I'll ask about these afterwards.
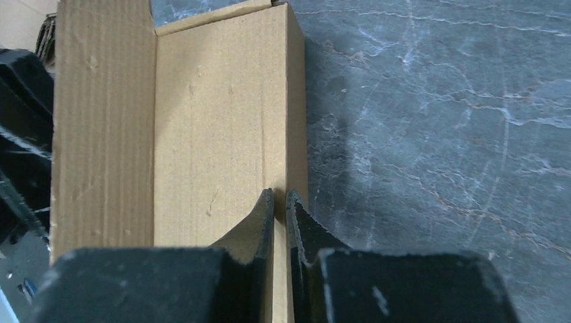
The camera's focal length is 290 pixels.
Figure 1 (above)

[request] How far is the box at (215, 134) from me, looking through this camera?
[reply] The estimated depth of the box at (215, 134) from the camera is 16.8 cm.
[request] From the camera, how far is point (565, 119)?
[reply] The z-distance from the camera to point (565, 119) is 13.6 cm.
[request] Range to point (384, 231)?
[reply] Seen from the camera, point (384, 231) lies at a depth of 17.2 cm.
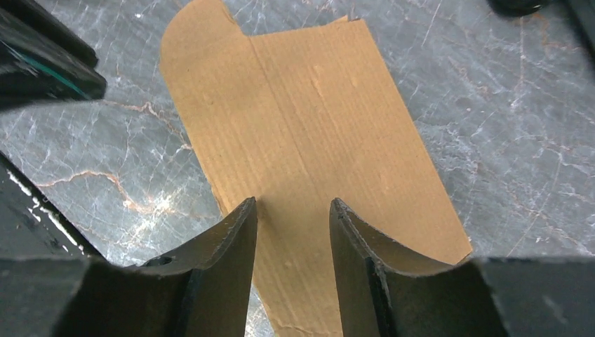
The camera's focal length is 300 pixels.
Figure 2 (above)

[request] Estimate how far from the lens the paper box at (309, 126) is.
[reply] The z-distance from the camera to the paper box at (309, 126) is 16.8 cm.
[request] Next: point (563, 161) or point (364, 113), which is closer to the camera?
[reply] Comparing point (563, 161) with point (364, 113), the nearer to the camera is point (364, 113).
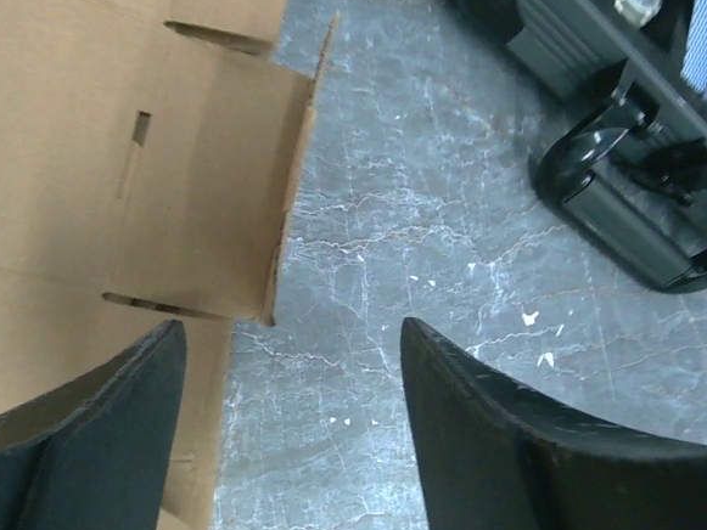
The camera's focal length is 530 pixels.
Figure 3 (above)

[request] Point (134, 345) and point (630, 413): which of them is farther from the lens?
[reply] Between point (630, 413) and point (134, 345), the one that lies farther from the camera is point (630, 413).
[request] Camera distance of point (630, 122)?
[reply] In this image, the depth of point (630, 122) is roughly 26.3 cm.
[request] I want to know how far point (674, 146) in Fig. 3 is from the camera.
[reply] From where the picture was taken, point (674, 146) in Fig. 3 is about 28.7 cm away.
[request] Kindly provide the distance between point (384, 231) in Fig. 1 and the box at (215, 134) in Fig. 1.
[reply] A string stretched from point (384, 231) in Fig. 1 to the box at (215, 134) in Fig. 1 would measure 11.4 cm.
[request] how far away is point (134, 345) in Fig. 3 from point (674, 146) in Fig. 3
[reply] Straight-line distance, point (674, 146) in Fig. 3 to point (134, 345) in Fig. 3: 28.5 cm.
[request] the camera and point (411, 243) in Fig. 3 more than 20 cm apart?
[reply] Yes
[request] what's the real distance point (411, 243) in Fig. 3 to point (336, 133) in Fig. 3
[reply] The distance from point (411, 243) in Fig. 3 to point (336, 133) in Fig. 3 is 6.3 cm.
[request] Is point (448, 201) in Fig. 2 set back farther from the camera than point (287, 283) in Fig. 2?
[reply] Yes
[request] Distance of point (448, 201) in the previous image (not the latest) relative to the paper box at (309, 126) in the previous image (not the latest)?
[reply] Going straight from the paper box at (309, 126) in the previous image (not the latest) to point (448, 201) in the previous image (not the latest) covers 10.9 cm.
